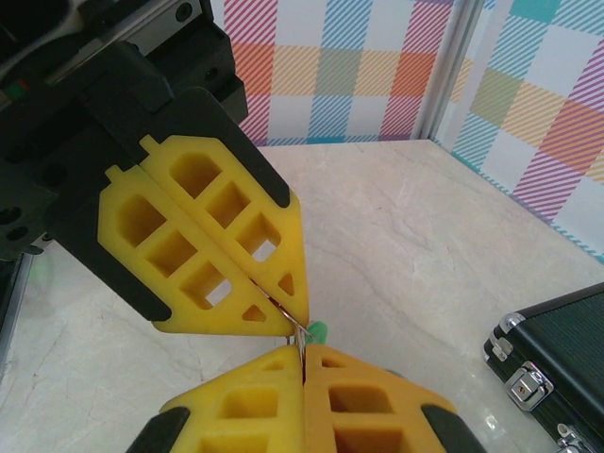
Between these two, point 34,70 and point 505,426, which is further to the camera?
point 505,426

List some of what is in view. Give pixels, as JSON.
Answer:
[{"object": "green key tag", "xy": [318, 330]}]

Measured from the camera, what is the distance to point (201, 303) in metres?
0.103

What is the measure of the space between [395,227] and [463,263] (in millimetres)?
100

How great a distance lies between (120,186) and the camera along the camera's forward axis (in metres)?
0.093

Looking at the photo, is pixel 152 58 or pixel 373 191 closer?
pixel 152 58

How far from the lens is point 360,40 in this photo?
68.2 cm

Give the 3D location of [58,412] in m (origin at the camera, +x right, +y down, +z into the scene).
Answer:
(-0.181, 0.140, 0.277)

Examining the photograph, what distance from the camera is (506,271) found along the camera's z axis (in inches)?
18.81

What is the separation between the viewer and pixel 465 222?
560 mm

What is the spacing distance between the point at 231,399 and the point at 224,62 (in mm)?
109

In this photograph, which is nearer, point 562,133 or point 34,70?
point 34,70

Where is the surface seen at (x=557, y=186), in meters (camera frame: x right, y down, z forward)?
(0.426, -0.068, 0.602)

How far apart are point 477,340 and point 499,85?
20.44 inches

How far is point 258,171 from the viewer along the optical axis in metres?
0.100

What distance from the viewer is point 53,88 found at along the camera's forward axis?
3.49 inches

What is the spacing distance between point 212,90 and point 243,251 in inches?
2.72

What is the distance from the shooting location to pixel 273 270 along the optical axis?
10.2 cm
